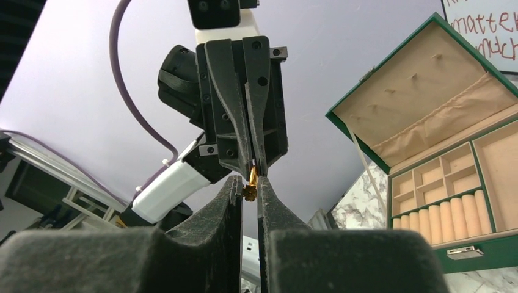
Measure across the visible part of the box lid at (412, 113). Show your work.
Real size ≈ 23.3 cm
Endpoints: (367, 154), (480, 54)
Size in the image = √((480 − 367)² + (154 − 54)²) = 151 px
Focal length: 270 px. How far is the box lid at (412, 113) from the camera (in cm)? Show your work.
Depth = focal length × real size / size in the image = 270 × 23.3 / 151 = 41.7 cm
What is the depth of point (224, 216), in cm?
8.7
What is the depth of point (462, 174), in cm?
38.0
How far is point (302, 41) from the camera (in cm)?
66.8
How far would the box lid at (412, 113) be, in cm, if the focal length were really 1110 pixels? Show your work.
Depth = focal length × real size / size in the image = 1110 × 23.3 / 151 = 171.3 cm
